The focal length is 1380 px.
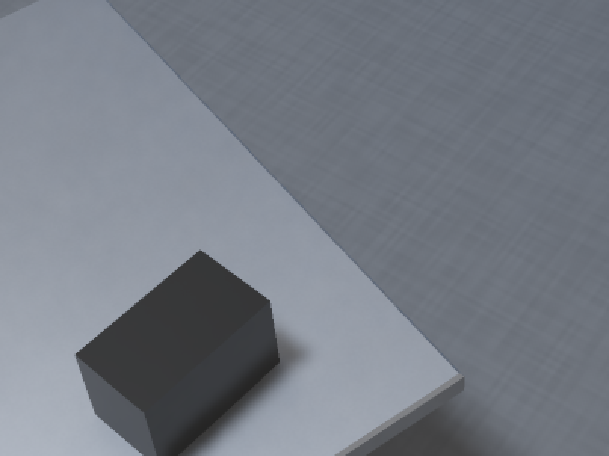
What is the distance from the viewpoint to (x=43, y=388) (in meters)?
0.34

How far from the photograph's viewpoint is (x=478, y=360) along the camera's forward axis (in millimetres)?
459

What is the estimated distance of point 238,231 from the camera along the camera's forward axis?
0.36 meters

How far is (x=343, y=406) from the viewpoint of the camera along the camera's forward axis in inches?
12.91

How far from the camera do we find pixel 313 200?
1.668ft

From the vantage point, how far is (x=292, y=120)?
535 millimetres

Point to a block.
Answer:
[180, 358]

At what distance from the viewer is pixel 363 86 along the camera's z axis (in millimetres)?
544

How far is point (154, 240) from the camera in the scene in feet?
1.20
